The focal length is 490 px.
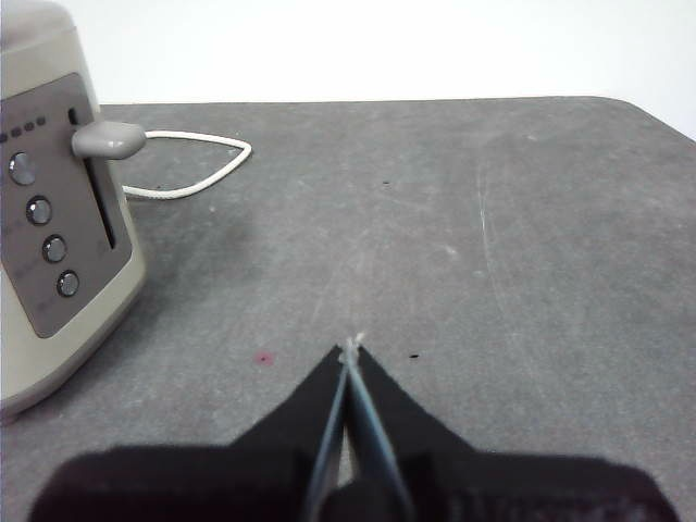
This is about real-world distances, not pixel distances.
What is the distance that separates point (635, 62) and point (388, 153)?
41.5 cm

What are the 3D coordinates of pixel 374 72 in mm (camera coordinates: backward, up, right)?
(-699, 267, 25)

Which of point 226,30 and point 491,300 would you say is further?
point 226,30

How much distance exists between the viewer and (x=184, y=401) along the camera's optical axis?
0.880 ft

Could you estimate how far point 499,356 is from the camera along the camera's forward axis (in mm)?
293

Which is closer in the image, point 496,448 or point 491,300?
point 496,448

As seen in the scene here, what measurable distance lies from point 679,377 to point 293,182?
36.1 centimetres

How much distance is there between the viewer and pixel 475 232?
41.2cm

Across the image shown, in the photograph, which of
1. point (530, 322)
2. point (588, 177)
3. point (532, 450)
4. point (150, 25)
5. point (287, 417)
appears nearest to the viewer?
point (287, 417)

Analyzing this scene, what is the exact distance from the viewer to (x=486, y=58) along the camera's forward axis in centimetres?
69.1

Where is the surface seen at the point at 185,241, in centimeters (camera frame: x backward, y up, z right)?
(-40.2, 1.4, -14.0)

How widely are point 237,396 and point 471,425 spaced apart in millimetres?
126

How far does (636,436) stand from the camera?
0.248m

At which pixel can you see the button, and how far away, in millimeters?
(107,140), 244 millimeters

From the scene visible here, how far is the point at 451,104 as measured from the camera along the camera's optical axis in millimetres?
698

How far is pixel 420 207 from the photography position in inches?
17.72

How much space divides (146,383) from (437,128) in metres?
0.469

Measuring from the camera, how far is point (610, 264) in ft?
1.212

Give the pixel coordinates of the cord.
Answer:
(224, 172)
